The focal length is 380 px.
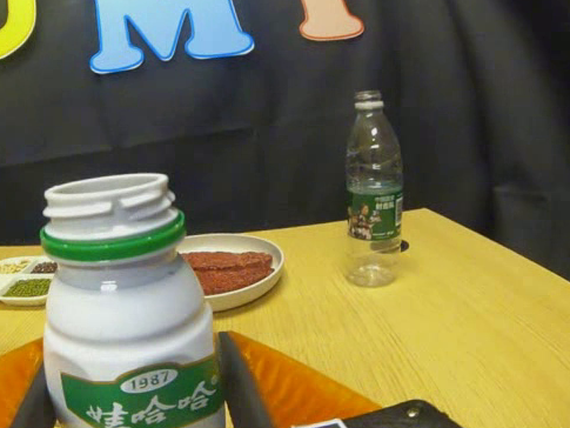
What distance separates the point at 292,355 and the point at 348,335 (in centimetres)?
5.7

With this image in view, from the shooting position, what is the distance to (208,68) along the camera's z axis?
0.743 metres

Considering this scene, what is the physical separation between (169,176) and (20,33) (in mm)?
539

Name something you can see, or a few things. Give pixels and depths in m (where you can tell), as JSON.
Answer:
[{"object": "clear plastic bottle", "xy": [374, 191]}, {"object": "round plate", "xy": [250, 294], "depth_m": 0.398}]

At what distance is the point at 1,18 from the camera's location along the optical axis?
0.623 meters

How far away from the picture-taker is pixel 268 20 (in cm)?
75.1

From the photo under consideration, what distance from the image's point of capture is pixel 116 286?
92mm

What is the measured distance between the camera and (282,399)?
0.103 meters

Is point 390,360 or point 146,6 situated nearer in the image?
point 390,360

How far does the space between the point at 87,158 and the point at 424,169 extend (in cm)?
78.1

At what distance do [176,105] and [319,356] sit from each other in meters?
0.640

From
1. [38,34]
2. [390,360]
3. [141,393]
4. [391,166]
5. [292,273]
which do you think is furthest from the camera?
[38,34]

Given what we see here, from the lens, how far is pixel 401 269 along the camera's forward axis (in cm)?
46.1

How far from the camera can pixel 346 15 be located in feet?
2.580

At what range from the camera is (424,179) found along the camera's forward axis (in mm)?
902

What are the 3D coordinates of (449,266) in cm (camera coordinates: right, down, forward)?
(21.1, 7.4, 44.7)

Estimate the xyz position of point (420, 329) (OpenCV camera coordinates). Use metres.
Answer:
(0.133, 0.119, 0.329)
